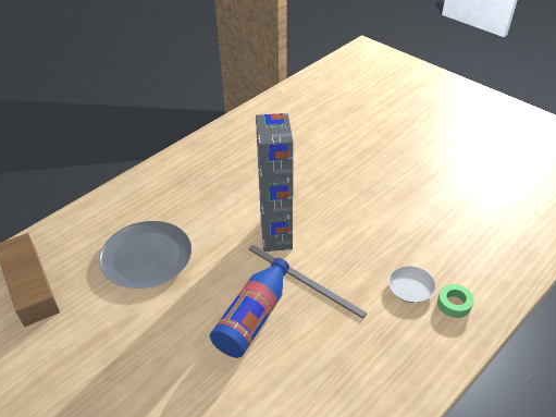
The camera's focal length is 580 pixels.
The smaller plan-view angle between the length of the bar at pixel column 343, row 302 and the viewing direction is 50 deg.
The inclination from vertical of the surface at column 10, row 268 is 90 deg.
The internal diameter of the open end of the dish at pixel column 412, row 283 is 3.0 inches.
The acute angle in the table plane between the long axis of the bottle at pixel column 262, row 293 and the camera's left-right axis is 62 deg.
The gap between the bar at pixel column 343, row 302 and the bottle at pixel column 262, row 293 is 0.6 inches.
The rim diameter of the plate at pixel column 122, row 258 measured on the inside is 6.4 inches.
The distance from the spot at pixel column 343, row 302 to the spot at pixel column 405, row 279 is 4.8 inches.
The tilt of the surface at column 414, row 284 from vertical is 90 deg.
